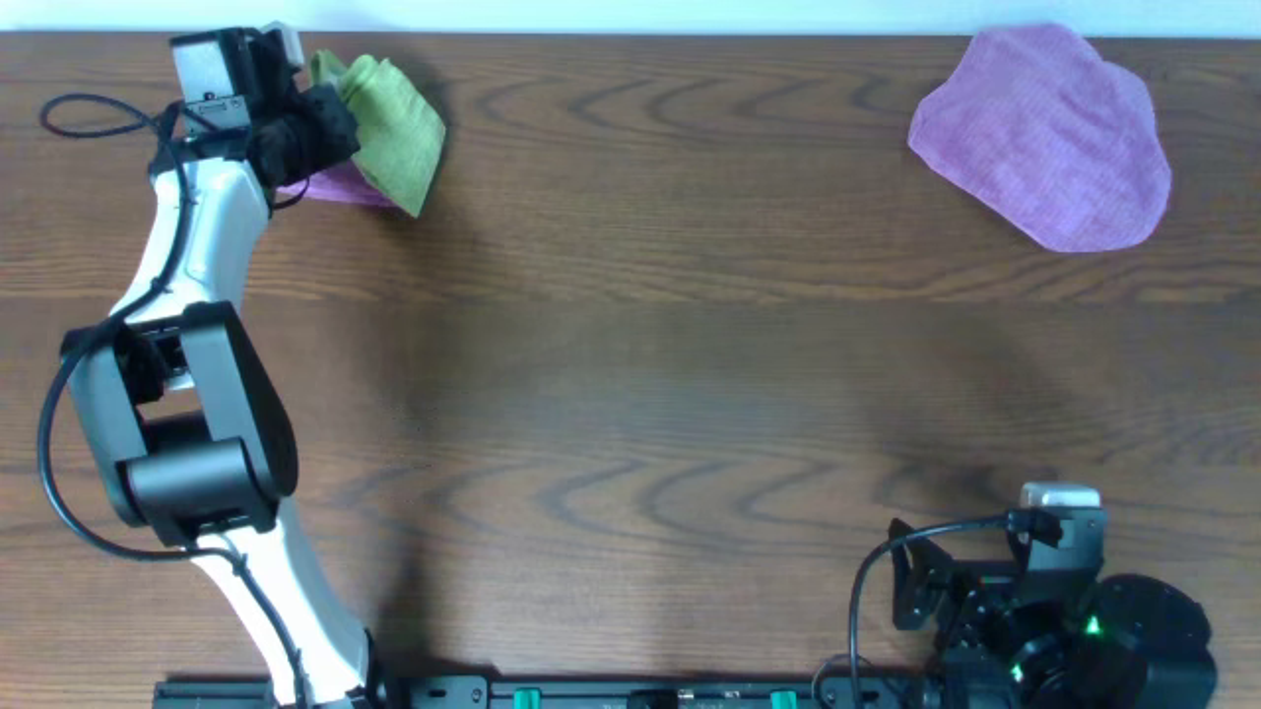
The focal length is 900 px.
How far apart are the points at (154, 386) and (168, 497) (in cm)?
6.9
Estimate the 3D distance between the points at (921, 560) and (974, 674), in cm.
16.6
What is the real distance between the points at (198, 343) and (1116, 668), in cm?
52.5
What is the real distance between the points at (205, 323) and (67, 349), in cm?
7.4
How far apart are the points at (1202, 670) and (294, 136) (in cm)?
74.5
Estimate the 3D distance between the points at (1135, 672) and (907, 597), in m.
0.16
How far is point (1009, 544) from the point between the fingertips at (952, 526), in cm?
4.9
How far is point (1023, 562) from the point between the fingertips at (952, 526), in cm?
5.7
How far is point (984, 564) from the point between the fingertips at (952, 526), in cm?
9.0
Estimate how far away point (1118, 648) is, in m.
0.47
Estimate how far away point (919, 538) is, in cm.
62.5
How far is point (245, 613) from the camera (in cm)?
59.4
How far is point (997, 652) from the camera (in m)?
0.58
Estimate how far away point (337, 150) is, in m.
0.82
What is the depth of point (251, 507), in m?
0.53
